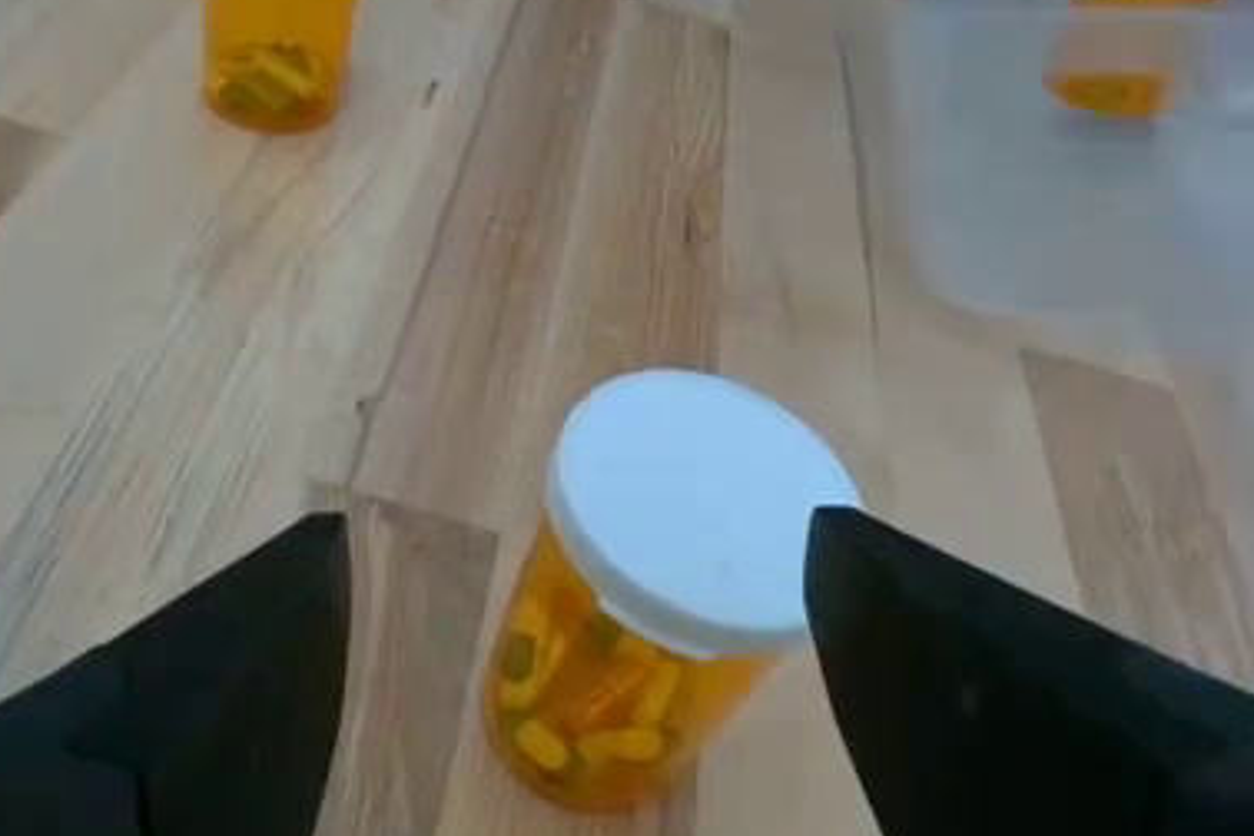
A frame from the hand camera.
Q1. Can I get the width of the pill bottle @ [658, 612]? Roughly is fine. Answer in a sentence.
A1. The real width of the pill bottle @ [658, 612] is roughly 40 millimeters.

Q2. What is the maximum extent of the pill bottle @ [658, 612]? Roughly is fine. Answer in a sentence.
A2. The physical length of the pill bottle @ [658, 612] comes to roughly 77 millimeters.

Q3. i need the depth for the pill bottle @ [658, 612]
Roughly is fine. Answer in a sentence.
A3. The estimated depth of the pill bottle @ [658, 612] from the camera is 142 millimeters.

